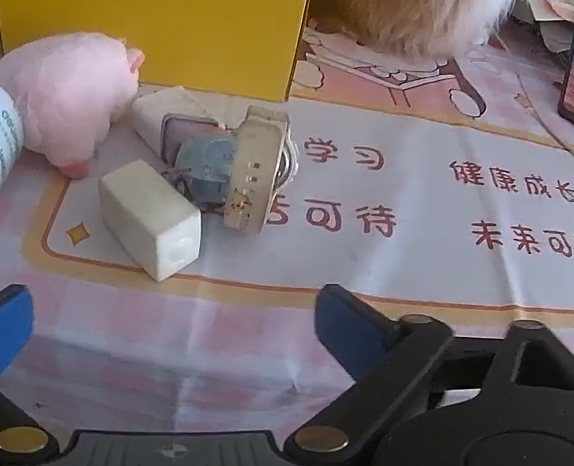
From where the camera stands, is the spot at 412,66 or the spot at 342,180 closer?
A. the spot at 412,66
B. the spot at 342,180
B
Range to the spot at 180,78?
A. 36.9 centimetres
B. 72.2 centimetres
A
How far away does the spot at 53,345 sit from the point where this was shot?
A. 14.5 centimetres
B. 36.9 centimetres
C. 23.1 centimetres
C
